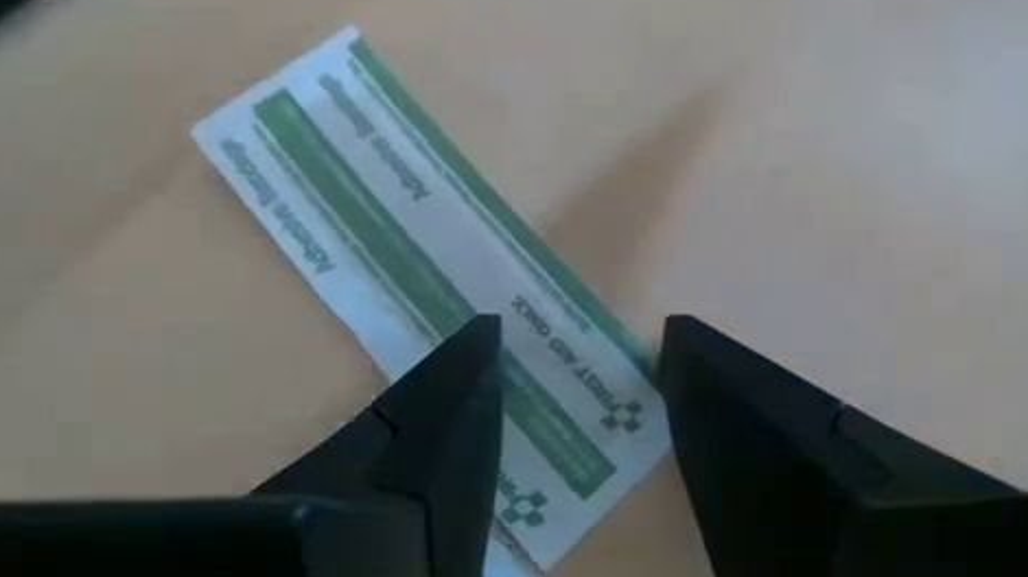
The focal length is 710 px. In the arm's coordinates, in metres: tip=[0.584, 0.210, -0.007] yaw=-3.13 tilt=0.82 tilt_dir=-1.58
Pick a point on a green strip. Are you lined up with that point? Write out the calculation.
Green strip: at (429, 274)
Where the gripper would land if lowered vertically: (594, 339)
Offset right in the image ≈ -0.025 m
Offset up in the image ≈ 0.006 m
Image right, in the arm's axes = (cos(yaw), sin(yaw)) = (cos(-3.13), sin(-3.13)) = (-1.000, -0.012)
Image up, in the arm's axes = (-sin(yaw), cos(yaw)) = (0.012, -1.000)
Move = offset right · image right + offset up · image up = -0.025 · (-1.000, -0.012) + 0.006 · (0.012, -1.000) = (0.025, -0.006) m
Goal = tip + move = (0.584, 0.210) + (0.025, -0.006) = (0.609, 0.204) m
Distance to move = √(0.025² + (-0.006)²) = 0.026 m
Lined up (within 0.02 m)? 0.026 ≥ 0.02, so no
